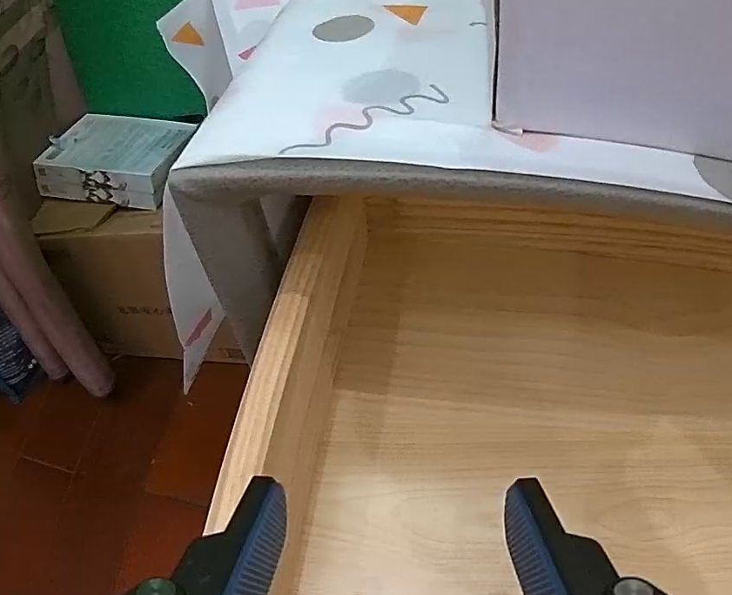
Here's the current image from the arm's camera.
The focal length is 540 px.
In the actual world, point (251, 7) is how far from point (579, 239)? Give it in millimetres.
approx 322 millimetres
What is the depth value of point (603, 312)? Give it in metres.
The depth is 0.292 metres.
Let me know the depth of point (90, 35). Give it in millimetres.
Estimated at 537 millimetres.
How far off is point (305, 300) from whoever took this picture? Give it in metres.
0.227 metres or so.
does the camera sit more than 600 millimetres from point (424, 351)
no
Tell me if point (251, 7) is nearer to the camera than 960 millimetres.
yes
